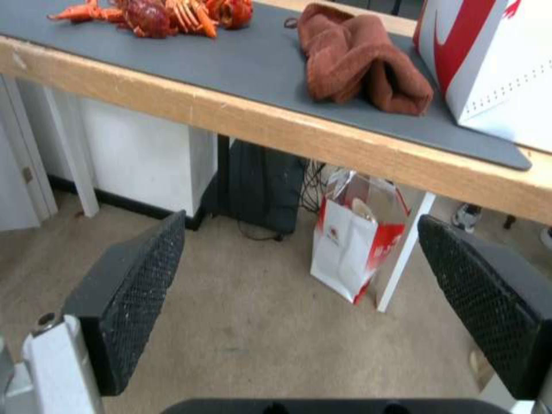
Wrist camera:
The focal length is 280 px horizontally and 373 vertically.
Q: Compute the norm of the vector from the small paper bag at (356, 246) to pixel (161, 126). Use a full sentence.
A: The estimated distance from pixel (161, 126) to the small paper bag at (356, 246) is 761 mm.
Q: distance between pixel (502, 160) and pixel (173, 45)? Use a full sentence.
A: The direct distance between pixel (502, 160) and pixel (173, 45) works out to 314 mm.
Q: The small paper bag at (356, 246) and pixel (537, 17): which one is nearer to the camera? Use a full sentence.
A: Measured from the camera, the closer of the small paper bag at (356, 246) and pixel (537, 17) is pixel (537, 17).
Q: Is the separation between the towel at (356, 62) and the camera under 100 mm? Write 1 for yes and 0 for no.
A: 0
Q: Need the closer of pixel (43, 218) and pixel (347, 349) to the camera. Use a full sentence.
A: In the comparison between pixel (43, 218) and pixel (347, 349), the closer to the camera is pixel (347, 349).
Q: In the actual world, pixel (102, 180) is how far from the towel at (356, 62)? Use a full sentence.
A: distance from pixel (102, 180) to the towel at (356, 62) is roughly 1262 mm
Q: what's the real distance pixel (347, 349) to pixel (43, 218)
Use a full sentence.
A: Pixel (347, 349) and pixel (43, 218) sit about 1246 mm from each other.
